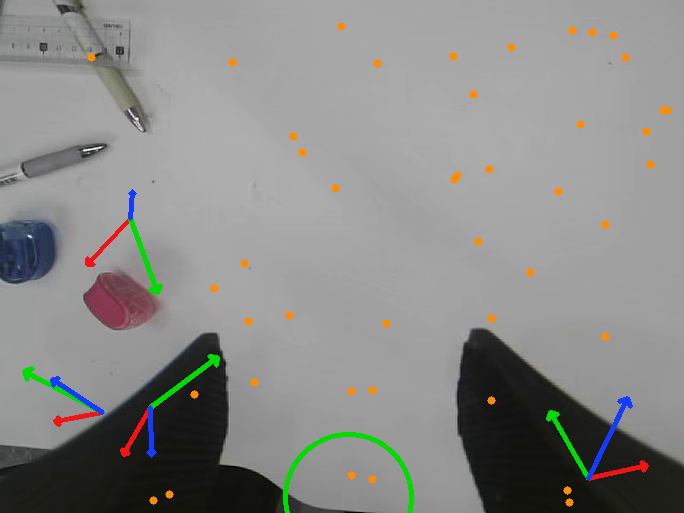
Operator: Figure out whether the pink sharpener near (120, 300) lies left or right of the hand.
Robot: Left
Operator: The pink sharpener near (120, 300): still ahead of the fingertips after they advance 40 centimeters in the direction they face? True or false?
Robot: False
